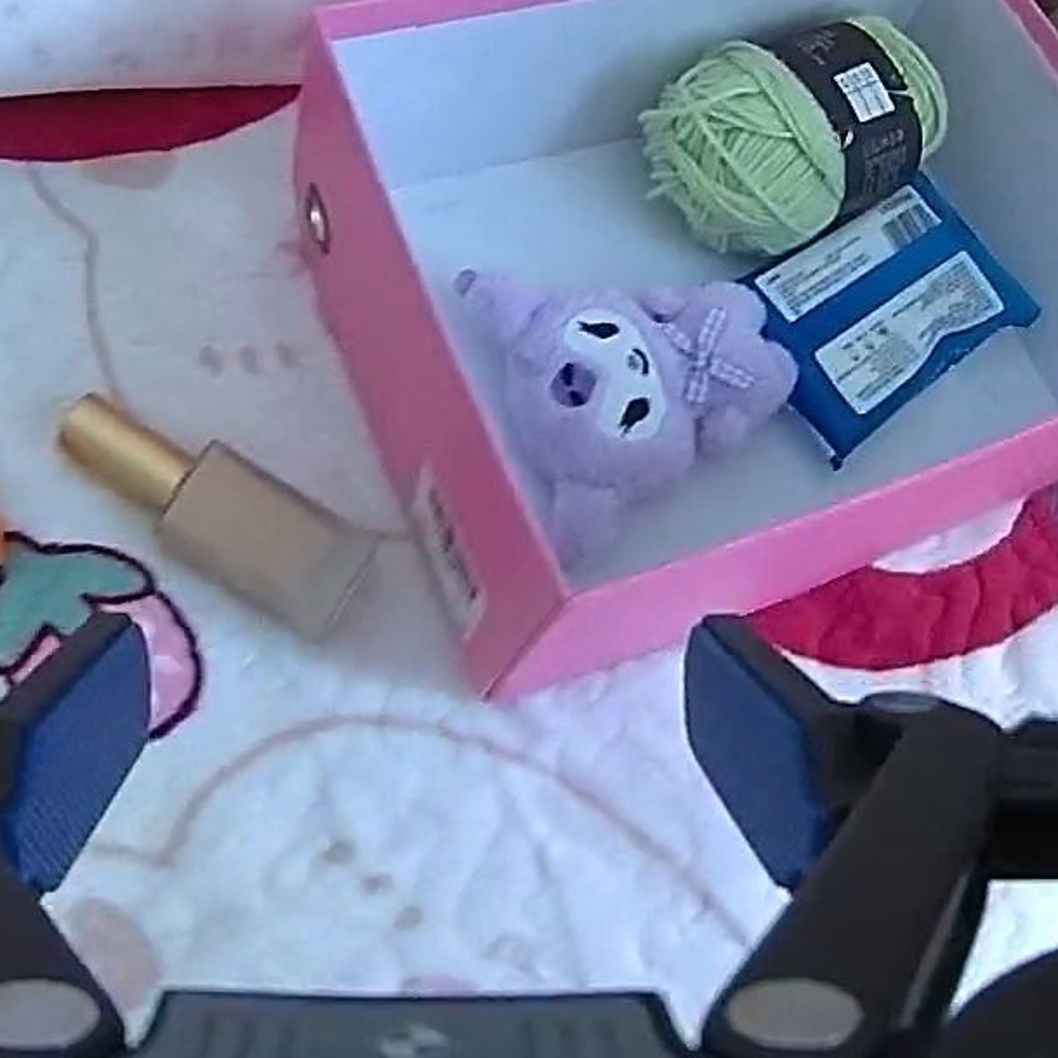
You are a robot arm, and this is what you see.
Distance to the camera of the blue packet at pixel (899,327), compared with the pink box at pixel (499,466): farther.
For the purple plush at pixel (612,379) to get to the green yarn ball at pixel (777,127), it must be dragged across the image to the right.
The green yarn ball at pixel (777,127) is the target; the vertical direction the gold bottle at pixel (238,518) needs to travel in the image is up.
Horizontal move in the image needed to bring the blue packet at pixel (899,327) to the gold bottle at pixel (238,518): left.
